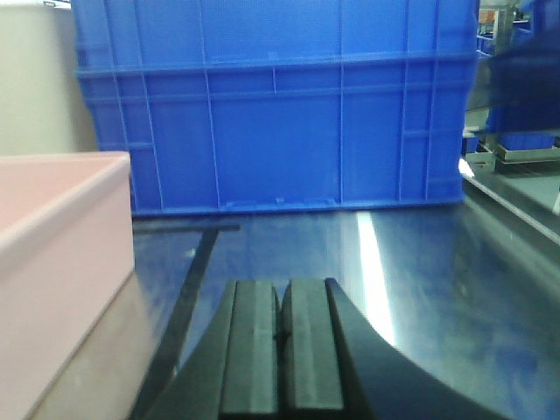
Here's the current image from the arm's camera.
Question: How far does the spot at pixel (x=438, y=400) lie from the point of view of this shot? Roughly is fine.
Answer: Approx. 62 mm

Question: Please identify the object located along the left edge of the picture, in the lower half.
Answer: It is a pale pink, box-like object with a smooth side and a rim along its top.

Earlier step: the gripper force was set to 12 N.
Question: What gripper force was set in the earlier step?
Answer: The gripper force was set to 12 N.

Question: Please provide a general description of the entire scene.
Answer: A dark, glossy surface with reflections and a dark stripe extends away from the camera towards a large blue ribbed plastic container. A pale pink box-like object stands on the left, and a grey structure is visible on the right. The dark fingers of the gripper appear at the bottom centre.

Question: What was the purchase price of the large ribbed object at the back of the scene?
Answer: Cannot be determined from the photo.

Question: Quick check: how far is the pink bin near (x=52, y=263) from the spot at pixel (x=216, y=88)? Roughly is fine.
Answer: Approx. 257 mm

Question: Depth of the spot at pixel (x=216, y=88) from the viewer? Roughly is fine.
Answer: Approx. 449 mm

Question: The pink bin near (x=52, y=263) is it farther from camera than the spot at pixel (x=239, y=82)?
Answer: No

